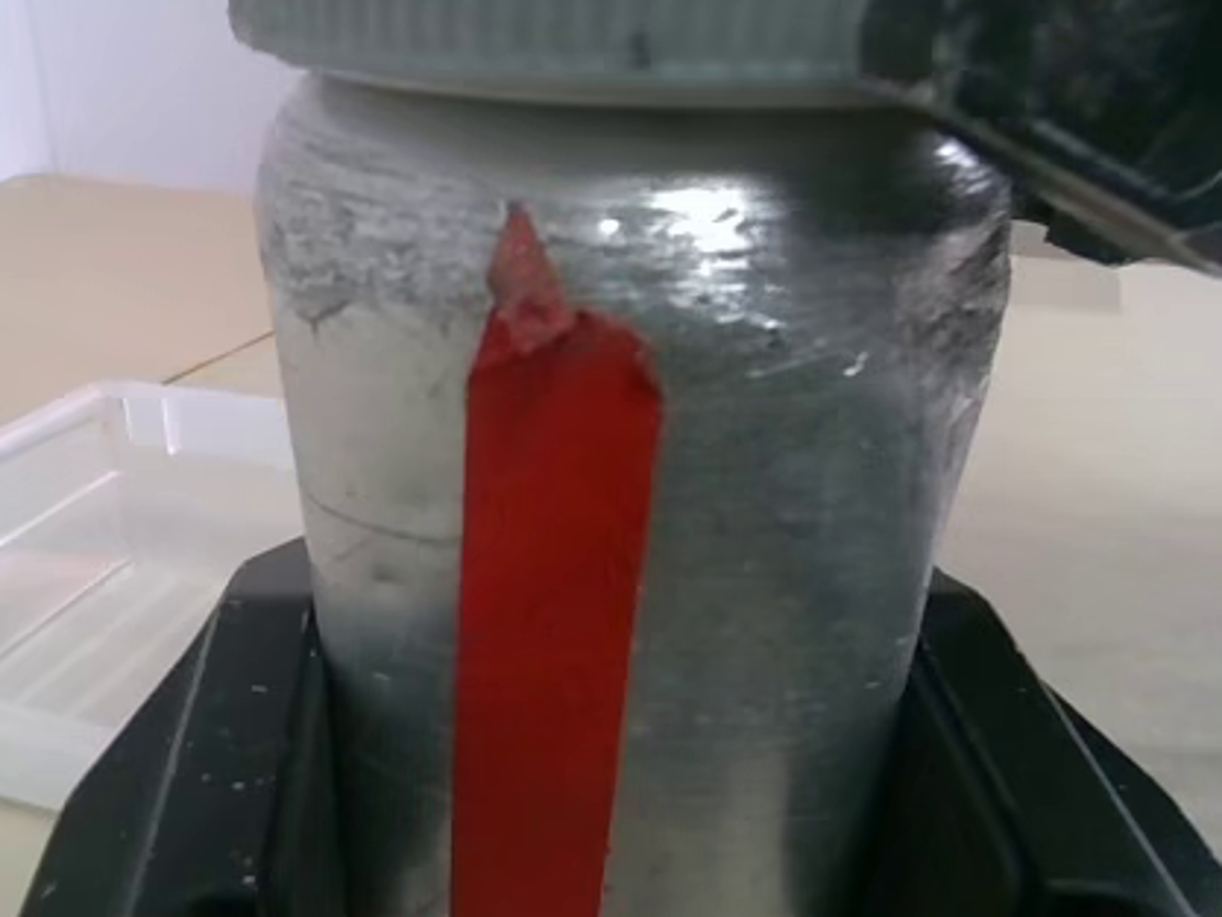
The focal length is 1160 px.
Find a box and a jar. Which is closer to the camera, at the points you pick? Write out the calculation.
Box: pixel (39, 590), depth: about 26.8 cm
Jar: pixel (625, 637), depth: about 6.1 cm
Compare the depths: 6.1 < 26.8
Closer to the camera: jar
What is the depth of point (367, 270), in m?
0.06
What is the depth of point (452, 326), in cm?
5.8
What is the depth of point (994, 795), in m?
0.06
